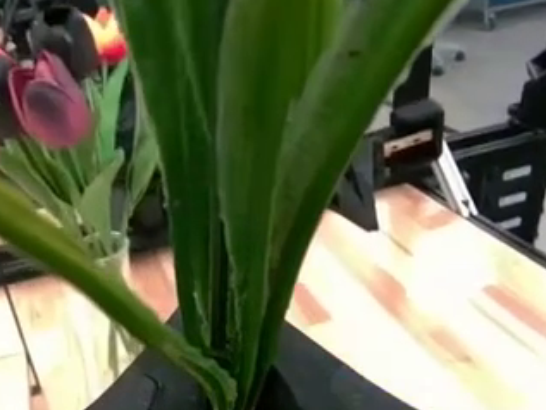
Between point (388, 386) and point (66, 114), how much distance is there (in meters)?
0.353

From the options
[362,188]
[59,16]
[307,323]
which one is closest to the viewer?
[59,16]

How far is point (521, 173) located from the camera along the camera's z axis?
0.878m

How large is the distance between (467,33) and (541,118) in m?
4.244

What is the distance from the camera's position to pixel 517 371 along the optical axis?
49.9 cm

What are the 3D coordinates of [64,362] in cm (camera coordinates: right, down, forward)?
(-20.1, 15.3, 50.9)

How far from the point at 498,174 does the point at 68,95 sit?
0.731 meters

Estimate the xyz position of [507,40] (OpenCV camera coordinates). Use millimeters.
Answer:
(1702, -1217, 4537)

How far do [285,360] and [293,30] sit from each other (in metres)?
0.044

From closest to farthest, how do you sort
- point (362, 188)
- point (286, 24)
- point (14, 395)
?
point (286, 24)
point (14, 395)
point (362, 188)

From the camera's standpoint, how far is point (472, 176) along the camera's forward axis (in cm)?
85.4

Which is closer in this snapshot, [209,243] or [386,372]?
[209,243]

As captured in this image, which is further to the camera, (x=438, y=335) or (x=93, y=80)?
(x=438, y=335)

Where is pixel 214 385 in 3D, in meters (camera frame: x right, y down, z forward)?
(-0.008, 0.023, 0.072)

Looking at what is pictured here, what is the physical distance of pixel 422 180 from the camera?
80.1 centimetres

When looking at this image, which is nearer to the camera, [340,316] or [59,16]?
[59,16]

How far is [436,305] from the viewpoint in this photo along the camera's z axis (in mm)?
577

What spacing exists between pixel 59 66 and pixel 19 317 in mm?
401

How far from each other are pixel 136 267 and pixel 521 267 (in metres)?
0.417

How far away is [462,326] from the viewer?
0.550 metres

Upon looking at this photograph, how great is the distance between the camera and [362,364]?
1.664ft

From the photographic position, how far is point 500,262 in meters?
0.640

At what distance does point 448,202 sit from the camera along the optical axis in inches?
29.62
